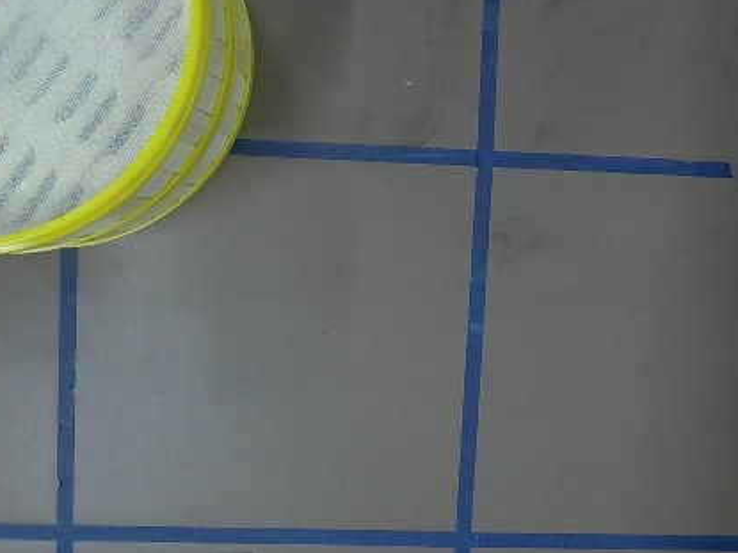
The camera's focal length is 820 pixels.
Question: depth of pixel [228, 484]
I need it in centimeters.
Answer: About 51.5 cm

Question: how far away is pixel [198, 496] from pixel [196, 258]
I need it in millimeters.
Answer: About 146 mm

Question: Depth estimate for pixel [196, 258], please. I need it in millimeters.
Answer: About 500 mm

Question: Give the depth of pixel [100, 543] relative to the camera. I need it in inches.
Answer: About 20.5 in

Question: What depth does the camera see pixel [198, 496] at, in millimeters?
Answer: About 516 mm

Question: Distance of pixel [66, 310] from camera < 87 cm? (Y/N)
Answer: Y

